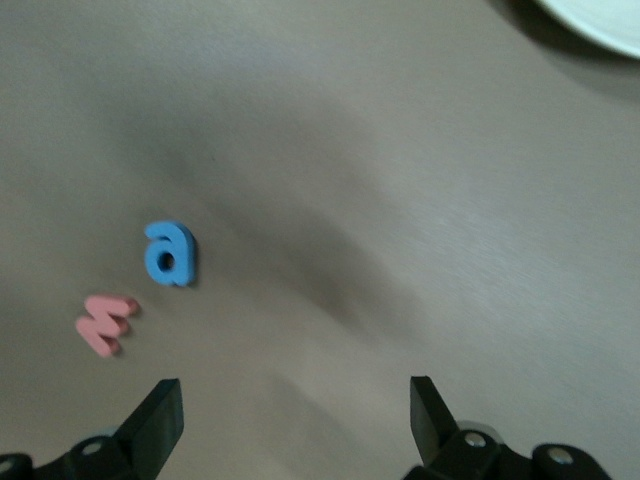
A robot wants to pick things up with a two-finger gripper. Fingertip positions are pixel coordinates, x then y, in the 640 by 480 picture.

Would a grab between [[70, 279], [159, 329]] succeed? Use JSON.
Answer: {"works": true}

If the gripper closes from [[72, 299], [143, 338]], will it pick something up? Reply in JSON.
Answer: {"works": true}

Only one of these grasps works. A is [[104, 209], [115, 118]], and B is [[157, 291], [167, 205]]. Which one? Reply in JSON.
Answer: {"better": "B", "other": "misses"}

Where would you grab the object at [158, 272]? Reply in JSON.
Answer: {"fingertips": [[131, 249], [214, 252]]}

